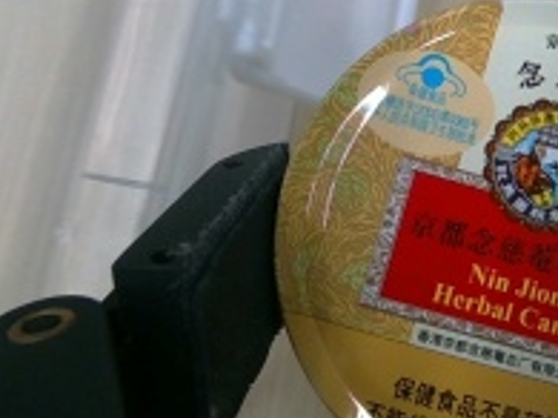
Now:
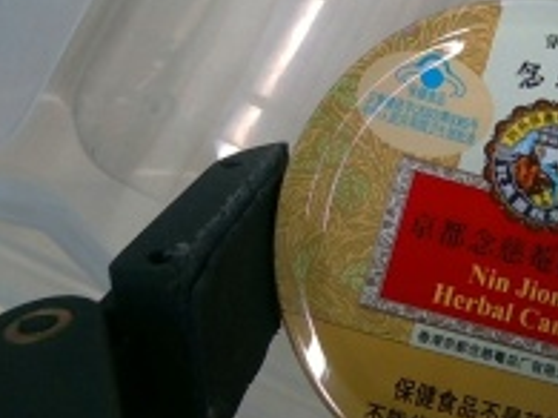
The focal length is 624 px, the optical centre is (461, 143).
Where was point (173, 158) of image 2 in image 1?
out of view
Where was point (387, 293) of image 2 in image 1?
moved
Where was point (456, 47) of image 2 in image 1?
moved
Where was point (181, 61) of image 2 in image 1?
out of view
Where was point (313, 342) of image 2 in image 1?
moved
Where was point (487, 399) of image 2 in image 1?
moved
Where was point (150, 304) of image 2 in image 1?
on the gripper
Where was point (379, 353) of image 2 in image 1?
moved
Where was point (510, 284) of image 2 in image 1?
moved
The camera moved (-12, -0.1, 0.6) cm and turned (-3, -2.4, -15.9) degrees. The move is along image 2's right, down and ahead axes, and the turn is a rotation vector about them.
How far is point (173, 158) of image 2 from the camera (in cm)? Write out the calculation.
Match in image 1: out of view, so can't triangulate
Depth by eye ≈ 20.8 cm
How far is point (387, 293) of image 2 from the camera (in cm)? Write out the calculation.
Match in image 1: it moved, so can't triangulate
Depth by eye ≈ 8.0 cm
